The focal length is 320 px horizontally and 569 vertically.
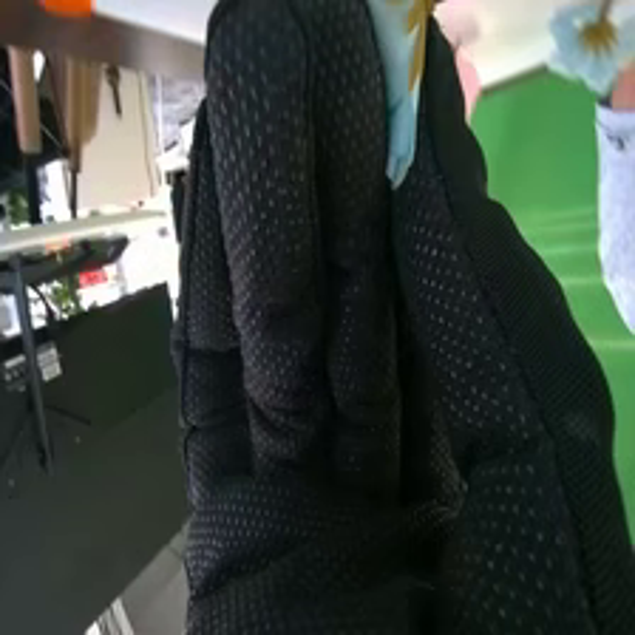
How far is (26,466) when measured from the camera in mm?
553

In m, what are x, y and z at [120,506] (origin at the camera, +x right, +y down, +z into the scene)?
(-0.426, 0.229, 0.675)

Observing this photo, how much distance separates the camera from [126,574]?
675 mm

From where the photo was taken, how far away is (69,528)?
0.60 metres

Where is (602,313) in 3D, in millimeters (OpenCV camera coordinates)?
(795, -3, 895)

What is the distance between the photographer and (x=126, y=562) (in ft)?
2.22

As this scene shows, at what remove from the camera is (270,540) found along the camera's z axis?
0.245ft

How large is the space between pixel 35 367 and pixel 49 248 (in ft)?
0.38

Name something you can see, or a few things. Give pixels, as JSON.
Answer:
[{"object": "flower", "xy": [585, 41]}, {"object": "light blue petal", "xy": [398, 120]}]

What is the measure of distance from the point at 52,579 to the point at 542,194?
1.26 m

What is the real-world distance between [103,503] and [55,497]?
0.08 meters

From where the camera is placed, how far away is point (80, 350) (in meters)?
0.63

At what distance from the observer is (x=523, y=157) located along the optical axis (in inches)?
36.17

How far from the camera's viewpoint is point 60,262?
0.63 m

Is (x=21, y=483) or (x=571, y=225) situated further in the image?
(x=571, y=225)

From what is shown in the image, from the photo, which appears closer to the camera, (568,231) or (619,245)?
(619,245)

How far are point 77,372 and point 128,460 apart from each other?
0.482 feet
